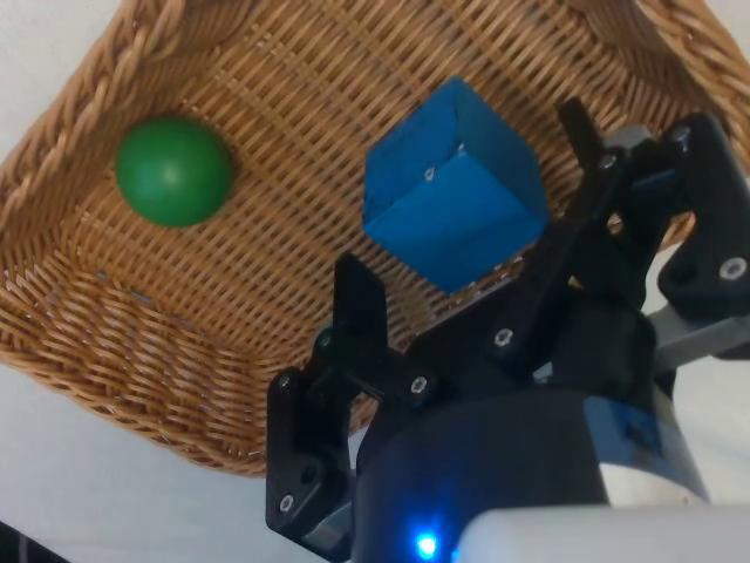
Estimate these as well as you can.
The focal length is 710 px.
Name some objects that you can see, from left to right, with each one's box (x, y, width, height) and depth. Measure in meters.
- brown wicker basket: [0, 0, 750, 475]; 0.366 m
- green ball: [116, 117, 117, 111]; 0.266 m
- blue cube: [363, 79, 185, 213]; 0.242 m

